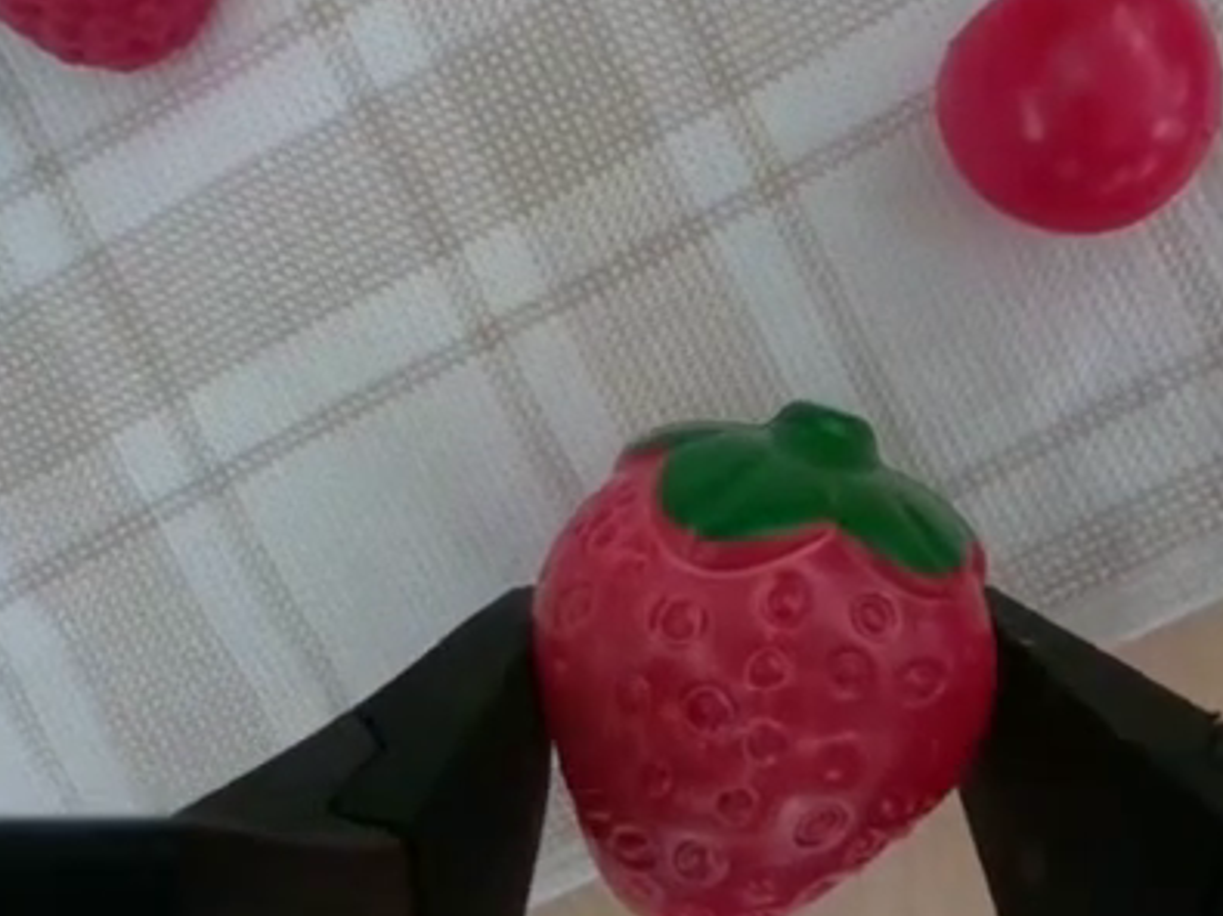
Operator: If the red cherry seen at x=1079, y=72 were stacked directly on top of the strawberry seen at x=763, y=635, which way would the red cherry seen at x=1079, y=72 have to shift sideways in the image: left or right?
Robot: left
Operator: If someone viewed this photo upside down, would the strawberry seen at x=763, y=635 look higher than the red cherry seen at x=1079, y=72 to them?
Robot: yes
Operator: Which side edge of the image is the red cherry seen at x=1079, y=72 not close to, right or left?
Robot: left
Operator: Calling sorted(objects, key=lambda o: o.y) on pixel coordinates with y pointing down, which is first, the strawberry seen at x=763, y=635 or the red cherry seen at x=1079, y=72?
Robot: the red cherry
